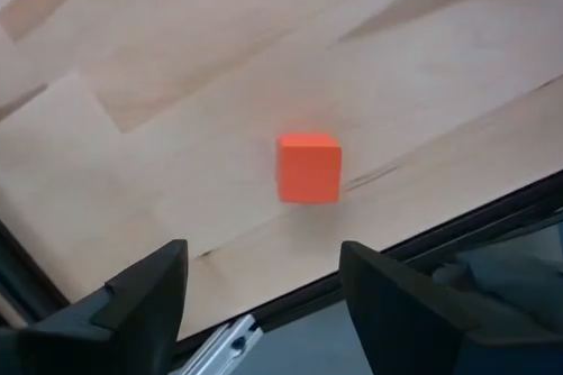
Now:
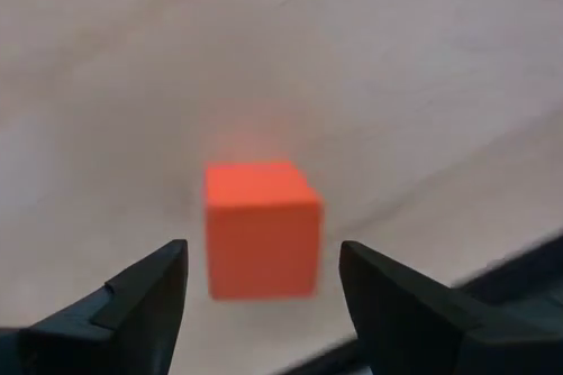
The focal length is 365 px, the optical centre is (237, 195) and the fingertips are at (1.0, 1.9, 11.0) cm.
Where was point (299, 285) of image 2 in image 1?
[330, 196]
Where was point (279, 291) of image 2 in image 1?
[321, 199]
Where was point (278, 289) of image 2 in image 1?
[320, 198]
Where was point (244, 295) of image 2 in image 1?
[302, 200]
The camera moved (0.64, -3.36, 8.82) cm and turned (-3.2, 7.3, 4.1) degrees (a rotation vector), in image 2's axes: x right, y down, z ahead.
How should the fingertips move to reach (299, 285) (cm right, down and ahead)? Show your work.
In image 1: (330, 196)
Lens distortion: small
With the camera's turn undone = (330, 196) rotated by (3.2, -7.3, -4.1) degrees = (281, 171)
Shift in y = 171 - 285 = -114 px
Pixels from centre = 171 - 195 = -24 px
Depth = (focal length × move down - pixels from centre × move ahead) / shift = (365 × (-3.36) - (-24) × 8.82) / (-114) = (-1226.4 - (-211.68)) / (-114) = -1014.72 / (-114) = 8.9 cm
Right of the camera = (x - centre x) × depth / focal length = (299 - 237) × 8.9 / 365 = 1.5 cm
Down from the camera = (y - centre y) × depth / focal length = (285 - 195) × 8.9 / 365 = 2.2 cm
Offset = (right, down, depth) - fingertips = (1.5, 2.2, 8.9) - (1.0, 1.9, 11.0) = (0.5, 0.3, -2.1) cm
Between the fingers? yes
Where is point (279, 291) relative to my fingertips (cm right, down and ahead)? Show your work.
In image 1: (321, 199)
Lens distortion: small
With the camera's turn undone = (321, 199) rotated by (3.2, -7.3, -4.1) degrees = (273, 174)
Shift in y = 174 - 291 = -117 px
Pixels from centre = 174 - 195 = -21 px
Depth = (focal length × move down - pixels from centre × move ahead) / shift = (365 × (-3.36) - (-21) × 8.82) / (-117) = (-1226.4 - (-185.22)) / (-117) = -1041.18 / (-117) = 8.9 cm
Right of the camera = (x - centre x) × depth / focal length = (279 - 237) × 8.9 / 365 = 1.0 cm
Down from the camera = (y - centre y) × depth / focal length = (291 - 195) × 8.9 / 365 = 2.3 cm
Offset = (right, down, depth) - fingertips = (1.0, 2.3, 8.9) - (1.0, 1.9, 11.0) = (0.0, 0.4, -2.1) cm
Between the fingers? yes
